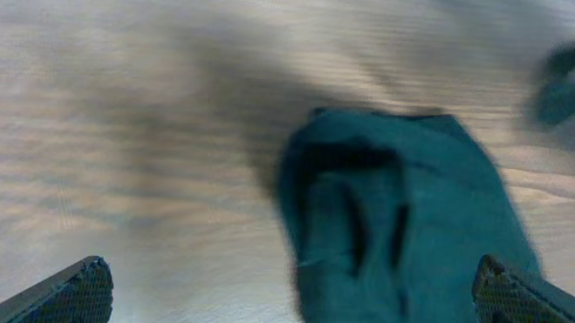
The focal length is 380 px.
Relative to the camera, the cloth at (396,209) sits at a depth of 25cm.
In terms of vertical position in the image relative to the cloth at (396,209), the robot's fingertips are further down.
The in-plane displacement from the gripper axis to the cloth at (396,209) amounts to 7cm to the right and 8cm down.
